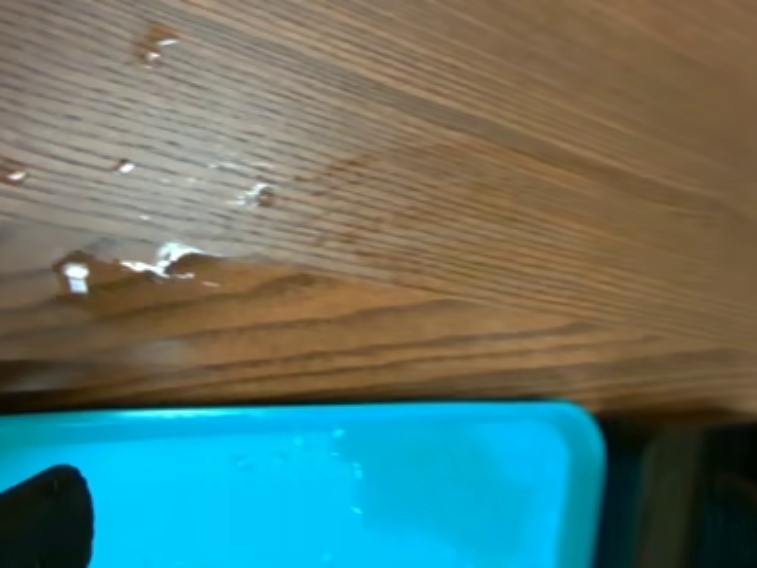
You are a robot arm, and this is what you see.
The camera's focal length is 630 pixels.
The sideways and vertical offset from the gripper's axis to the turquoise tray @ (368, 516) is 13 millimeters to the left and 165 millimeters down.
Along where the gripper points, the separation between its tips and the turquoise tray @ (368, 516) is 152 millimeters.
